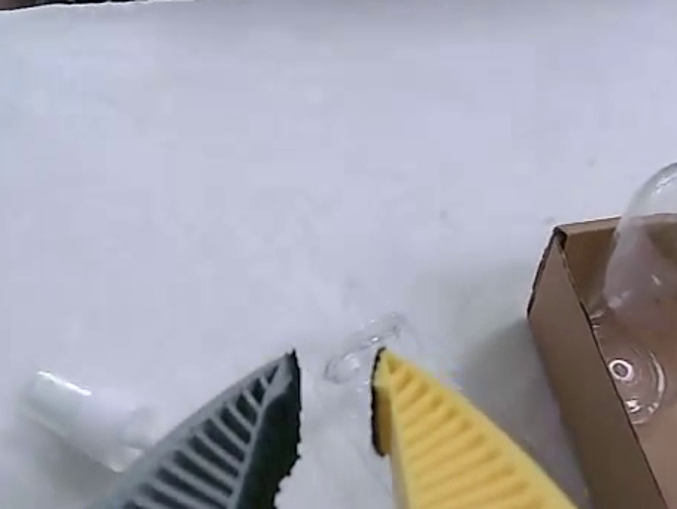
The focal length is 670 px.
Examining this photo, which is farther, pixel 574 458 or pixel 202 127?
pixel 202 127

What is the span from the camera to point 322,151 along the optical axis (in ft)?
0.999

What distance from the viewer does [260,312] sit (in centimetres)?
25.2

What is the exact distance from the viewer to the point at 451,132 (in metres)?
0.311

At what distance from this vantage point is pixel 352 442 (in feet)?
0.723

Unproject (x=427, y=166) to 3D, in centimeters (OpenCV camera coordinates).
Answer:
(3.9, -3.9, 29.8)

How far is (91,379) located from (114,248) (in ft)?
0.192

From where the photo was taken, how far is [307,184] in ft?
0.959

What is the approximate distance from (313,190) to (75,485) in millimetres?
146

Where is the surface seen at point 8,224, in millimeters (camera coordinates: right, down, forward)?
(-136, -12, 280)

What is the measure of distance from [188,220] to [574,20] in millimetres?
233

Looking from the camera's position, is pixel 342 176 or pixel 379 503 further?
pixel 342 176

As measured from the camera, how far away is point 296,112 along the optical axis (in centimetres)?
32.1

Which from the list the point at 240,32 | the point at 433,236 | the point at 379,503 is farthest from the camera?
the point at 240,32

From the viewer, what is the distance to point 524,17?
1.191 feet

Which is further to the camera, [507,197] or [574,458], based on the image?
[507,197]

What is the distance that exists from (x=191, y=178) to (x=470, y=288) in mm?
129

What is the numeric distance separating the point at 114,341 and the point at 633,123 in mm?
246

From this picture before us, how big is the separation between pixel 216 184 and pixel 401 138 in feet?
0.284

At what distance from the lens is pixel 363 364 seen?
0.238m

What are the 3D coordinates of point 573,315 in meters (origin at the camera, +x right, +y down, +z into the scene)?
(0.069, 0.018, 0.197)

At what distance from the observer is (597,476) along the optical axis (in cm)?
20.0

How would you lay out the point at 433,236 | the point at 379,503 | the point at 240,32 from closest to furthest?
the point at 379,503 → the point at 433,236 → the point at 240,32
